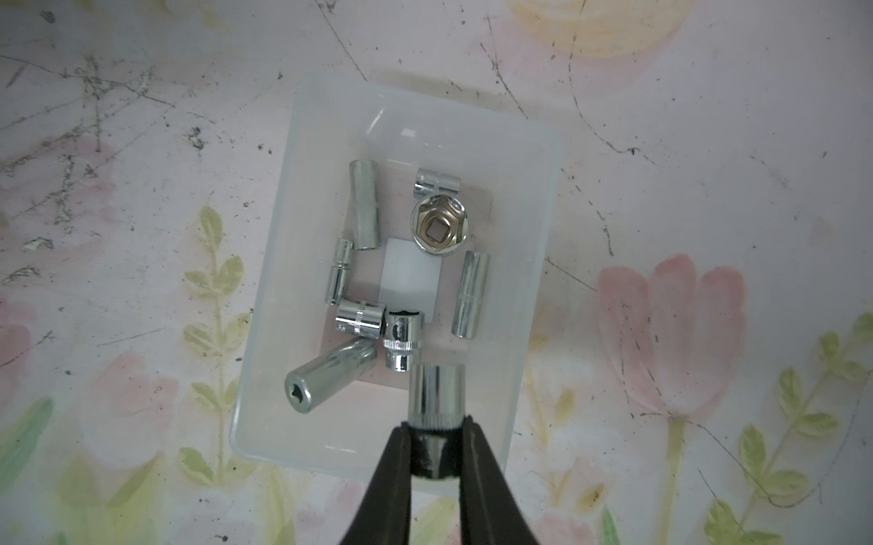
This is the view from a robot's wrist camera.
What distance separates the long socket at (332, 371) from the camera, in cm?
15.6
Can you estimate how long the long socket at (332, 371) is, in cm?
5.3
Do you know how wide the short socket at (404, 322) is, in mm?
22
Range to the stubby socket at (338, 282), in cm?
18.1
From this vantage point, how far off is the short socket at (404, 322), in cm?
16.9
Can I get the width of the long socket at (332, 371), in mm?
20
